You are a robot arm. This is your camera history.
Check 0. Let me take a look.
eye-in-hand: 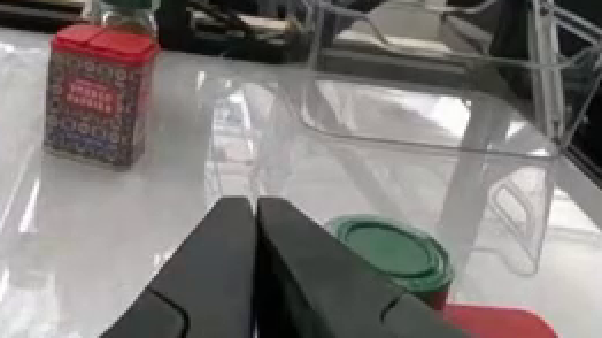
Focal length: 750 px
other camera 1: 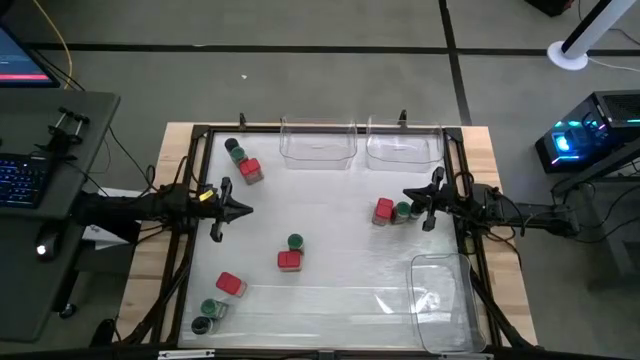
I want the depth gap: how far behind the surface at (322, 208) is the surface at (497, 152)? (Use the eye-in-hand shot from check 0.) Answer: 6.0 inches.
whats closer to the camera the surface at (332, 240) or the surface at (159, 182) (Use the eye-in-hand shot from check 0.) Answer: The surface at (332, 240).
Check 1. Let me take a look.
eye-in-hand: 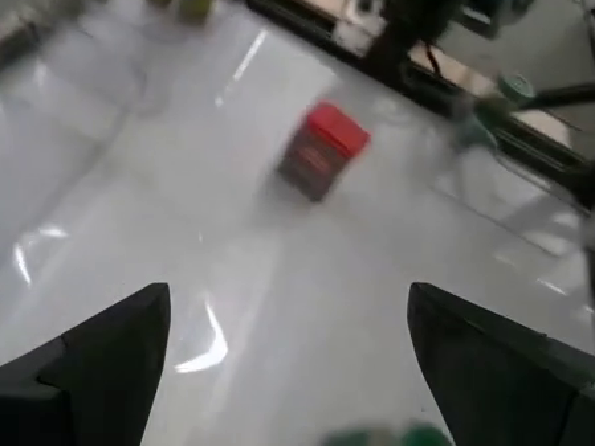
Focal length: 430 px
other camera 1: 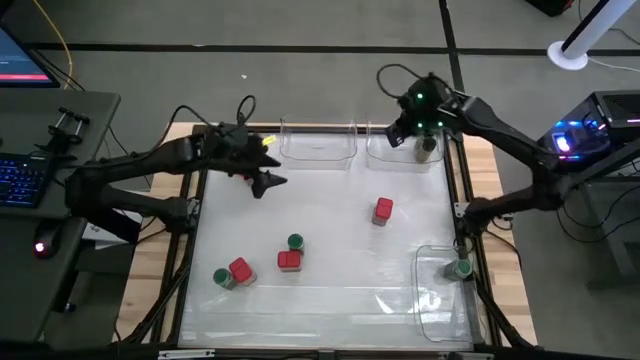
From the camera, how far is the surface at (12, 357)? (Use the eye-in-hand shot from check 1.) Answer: 11.1 inches.
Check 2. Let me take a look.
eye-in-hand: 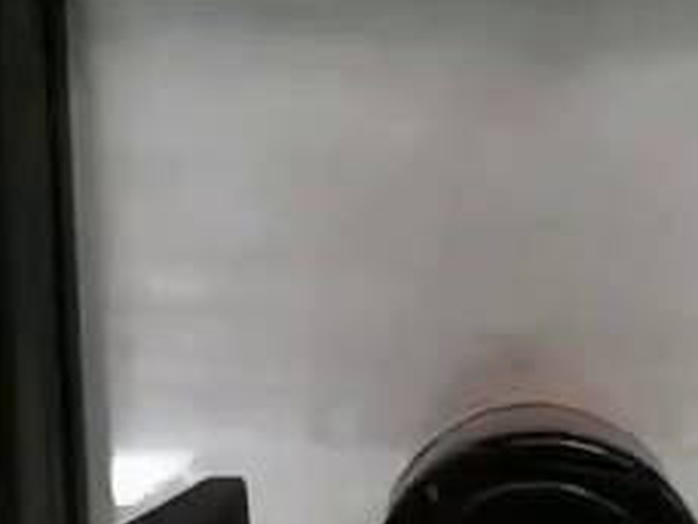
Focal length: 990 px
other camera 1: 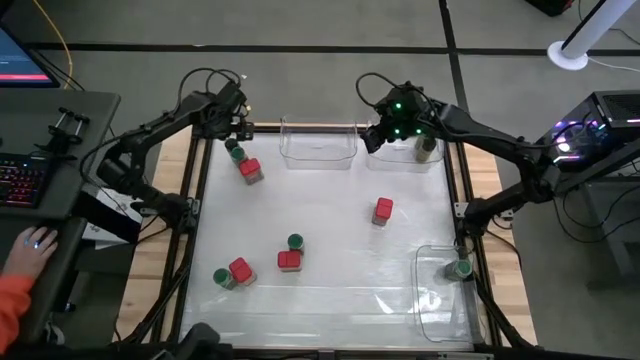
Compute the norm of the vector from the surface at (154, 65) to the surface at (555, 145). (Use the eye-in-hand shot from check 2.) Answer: 3.8 inches.
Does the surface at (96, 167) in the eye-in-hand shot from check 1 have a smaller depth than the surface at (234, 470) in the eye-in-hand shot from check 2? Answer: No.
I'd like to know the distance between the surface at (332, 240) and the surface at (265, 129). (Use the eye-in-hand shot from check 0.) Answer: 19.9 inches.
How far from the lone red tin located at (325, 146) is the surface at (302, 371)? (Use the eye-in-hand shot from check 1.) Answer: 8.3 inches.
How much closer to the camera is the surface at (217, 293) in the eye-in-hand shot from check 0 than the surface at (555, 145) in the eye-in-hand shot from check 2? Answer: 6.0 inches.
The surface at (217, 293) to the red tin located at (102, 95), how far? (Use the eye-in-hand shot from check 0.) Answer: 16.2 inches.
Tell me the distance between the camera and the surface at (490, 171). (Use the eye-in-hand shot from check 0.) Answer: 24.2 inches.
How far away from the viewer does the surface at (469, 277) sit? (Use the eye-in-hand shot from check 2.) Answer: 9.0 inches.
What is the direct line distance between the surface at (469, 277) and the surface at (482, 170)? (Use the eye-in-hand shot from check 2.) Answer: 1.0 inches.
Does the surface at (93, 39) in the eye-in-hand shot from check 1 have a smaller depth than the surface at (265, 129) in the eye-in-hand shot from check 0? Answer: Yes.
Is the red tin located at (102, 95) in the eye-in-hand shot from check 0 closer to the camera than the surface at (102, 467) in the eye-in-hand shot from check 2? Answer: No.
